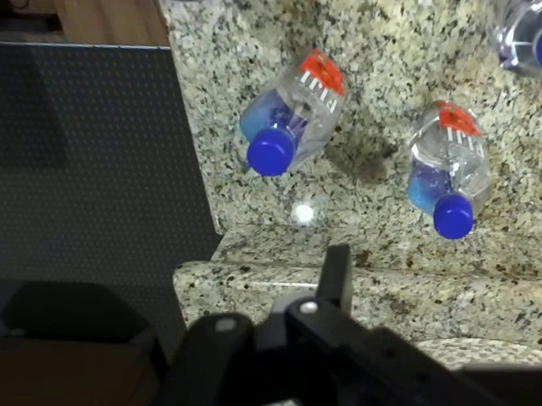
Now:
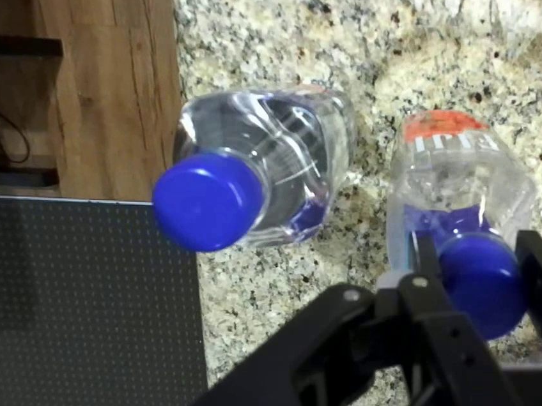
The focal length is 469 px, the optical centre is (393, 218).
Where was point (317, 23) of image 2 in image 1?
out of view
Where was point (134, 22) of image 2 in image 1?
out of view
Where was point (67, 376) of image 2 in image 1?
[105, 208]
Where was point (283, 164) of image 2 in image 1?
out of view
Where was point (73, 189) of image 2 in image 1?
[76, 33]
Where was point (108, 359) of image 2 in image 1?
[137, 192]
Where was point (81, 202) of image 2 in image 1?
[86, 47]
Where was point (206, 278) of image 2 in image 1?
[179, 61]
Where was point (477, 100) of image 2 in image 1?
out of view
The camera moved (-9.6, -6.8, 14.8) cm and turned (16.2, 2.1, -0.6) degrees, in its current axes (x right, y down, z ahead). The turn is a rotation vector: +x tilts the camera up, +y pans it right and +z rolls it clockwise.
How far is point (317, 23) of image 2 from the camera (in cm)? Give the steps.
Same point in image 1: out of view, so can't triangulate
Depth by eye ≈ 29.4 cm
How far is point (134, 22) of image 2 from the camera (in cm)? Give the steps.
Same point in image 1: out of view, so can't triangulate
Depth by eye ≈ 110.7 cm
